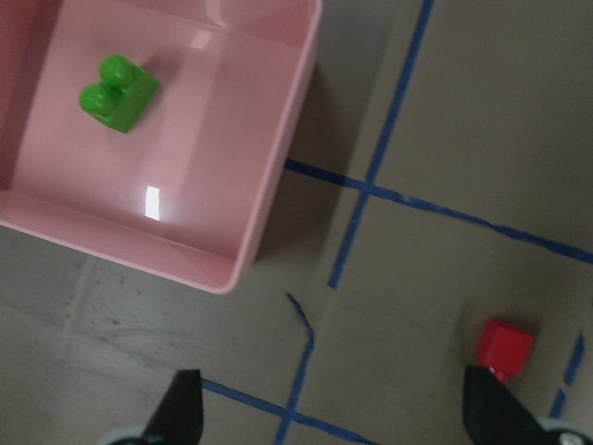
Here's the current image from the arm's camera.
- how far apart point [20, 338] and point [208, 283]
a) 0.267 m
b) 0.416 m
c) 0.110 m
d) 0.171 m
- a
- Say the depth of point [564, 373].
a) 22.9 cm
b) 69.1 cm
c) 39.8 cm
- c
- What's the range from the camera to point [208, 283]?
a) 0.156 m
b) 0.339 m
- b
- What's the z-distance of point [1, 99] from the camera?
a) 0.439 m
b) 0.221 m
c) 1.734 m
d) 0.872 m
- a
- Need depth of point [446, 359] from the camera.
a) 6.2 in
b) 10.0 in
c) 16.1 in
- c
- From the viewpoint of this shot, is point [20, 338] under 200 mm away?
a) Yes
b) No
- b
